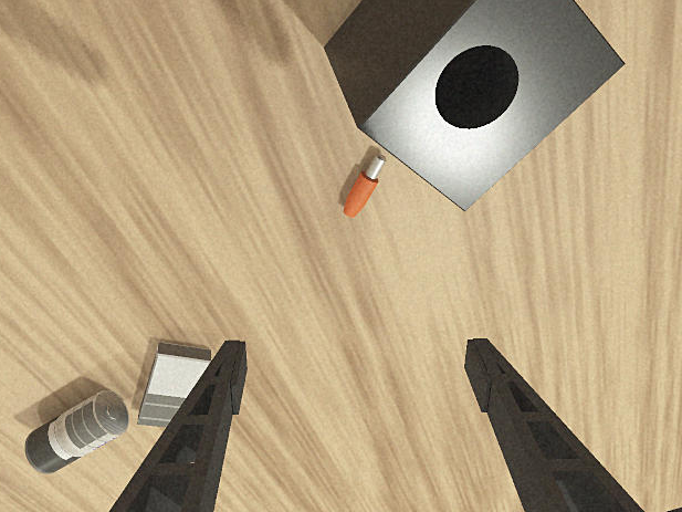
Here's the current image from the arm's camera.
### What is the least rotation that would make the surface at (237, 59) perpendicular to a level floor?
Around 90°.

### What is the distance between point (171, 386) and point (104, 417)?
Around 4 centimeters.

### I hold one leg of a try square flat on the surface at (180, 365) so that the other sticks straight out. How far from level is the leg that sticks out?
Around 90°.

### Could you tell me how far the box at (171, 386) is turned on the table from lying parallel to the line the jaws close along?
Around 69°.

